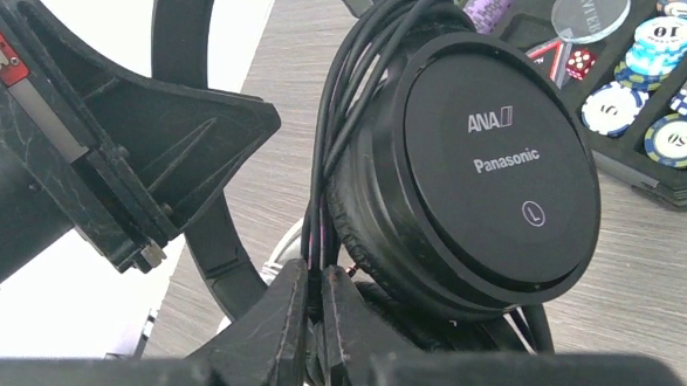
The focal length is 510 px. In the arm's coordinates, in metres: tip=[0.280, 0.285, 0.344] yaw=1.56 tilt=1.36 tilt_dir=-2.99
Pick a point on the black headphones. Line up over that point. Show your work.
Black headphones: pixel (455, 197)
Spot straight below the gripper: (581, 380)
Gap right in the picture ≈ 0.047 m (measured parallel to the ground, though from here the point appears left of the landing spot)
Gap up in the picture ≈ 0.010 m
Picture right, in the arm's axes = (cos(yaw), sin(yaw)) = (cos(1.56), sin(1.56)) = (0.011, 1.000)
Picture up, in the arm's axes = (-sin(yaw), cos(yaw)) = (-1.000, 0.011)
Move = gap right × picture right + gap up × picture up = 0.047 × (0.011, 1.000) + 0.010 × (-1.000, 0.011) = (-0.009, 0.047) m
Target = tip + move = (0.280, 0.285) + (-0.009, 0.047) = (0.271, 0.332) m
Length of the move = √((-0.009)² + 0.047²) = 0.048 m
Already lined up (within 0.02 m)? 0.048 ≥ 0.02, so no
